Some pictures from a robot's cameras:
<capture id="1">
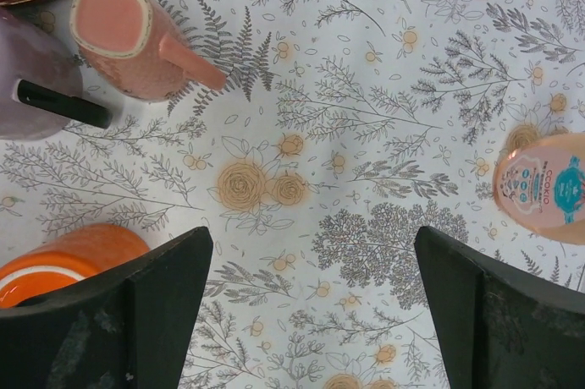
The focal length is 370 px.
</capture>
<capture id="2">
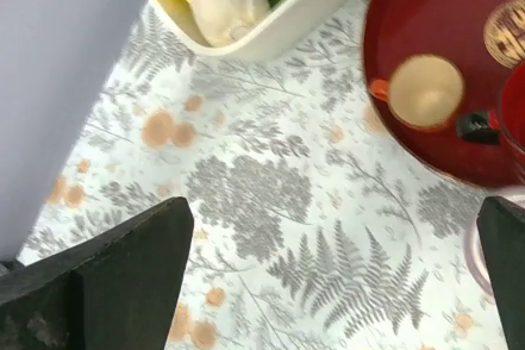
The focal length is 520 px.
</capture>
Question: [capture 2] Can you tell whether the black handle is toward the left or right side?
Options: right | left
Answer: right

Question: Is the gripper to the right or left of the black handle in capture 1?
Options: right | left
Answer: right

